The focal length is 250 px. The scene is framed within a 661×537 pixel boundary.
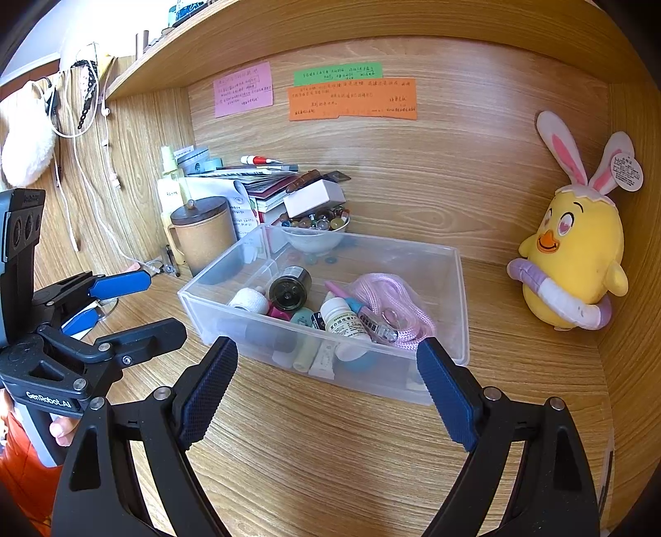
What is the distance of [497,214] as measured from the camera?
0.32m

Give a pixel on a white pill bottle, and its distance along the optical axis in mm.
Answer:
(345,324), 197 mm

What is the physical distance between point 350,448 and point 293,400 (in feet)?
0.22

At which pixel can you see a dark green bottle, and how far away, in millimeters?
(289, 287), 266 millimeters

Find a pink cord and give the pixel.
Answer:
(388, 295)

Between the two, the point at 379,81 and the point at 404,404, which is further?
the point at 379,81

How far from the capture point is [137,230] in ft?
1.32

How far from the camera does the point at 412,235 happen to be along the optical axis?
1.304ft

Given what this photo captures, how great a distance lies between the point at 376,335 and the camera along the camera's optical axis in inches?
7.75

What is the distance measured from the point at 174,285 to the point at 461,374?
41.7cm

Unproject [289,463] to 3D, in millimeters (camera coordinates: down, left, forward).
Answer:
(147, 28, 158)

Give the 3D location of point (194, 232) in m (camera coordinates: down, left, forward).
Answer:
(-0.057, 0.176, 0.309)

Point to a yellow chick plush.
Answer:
(572,256)

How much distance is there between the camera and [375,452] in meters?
0.16

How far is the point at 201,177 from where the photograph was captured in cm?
33.7

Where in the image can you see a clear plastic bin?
(459,331)

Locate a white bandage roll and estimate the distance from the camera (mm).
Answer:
(250, 300), 252 mm

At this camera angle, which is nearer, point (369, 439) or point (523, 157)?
point (369, 439)

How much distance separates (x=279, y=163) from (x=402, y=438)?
436 millimetres

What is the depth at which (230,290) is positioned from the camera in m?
0.30

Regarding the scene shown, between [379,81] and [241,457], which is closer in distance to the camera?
[241,457]

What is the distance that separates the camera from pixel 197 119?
0.44 meters

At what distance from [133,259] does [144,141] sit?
23.8 cm
